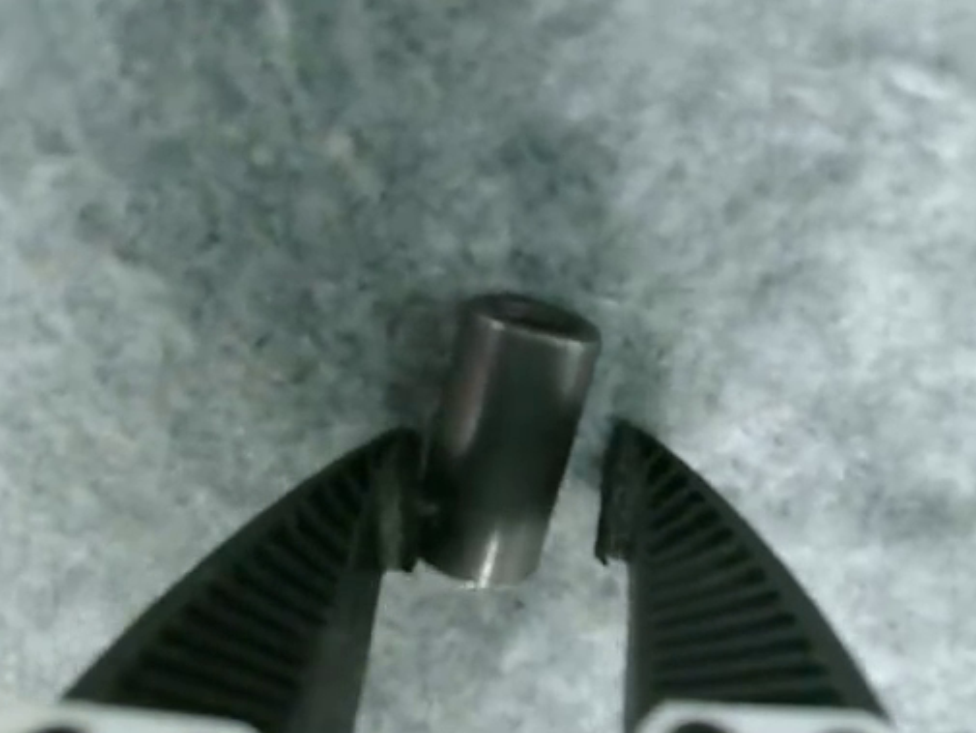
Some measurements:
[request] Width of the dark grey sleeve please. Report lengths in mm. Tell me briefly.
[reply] Approximately 17 millimeters.
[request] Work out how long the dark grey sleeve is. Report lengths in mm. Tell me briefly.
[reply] Roughly 36 millimeters.
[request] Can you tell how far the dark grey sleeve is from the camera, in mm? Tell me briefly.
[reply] Close to 103 millimeters.
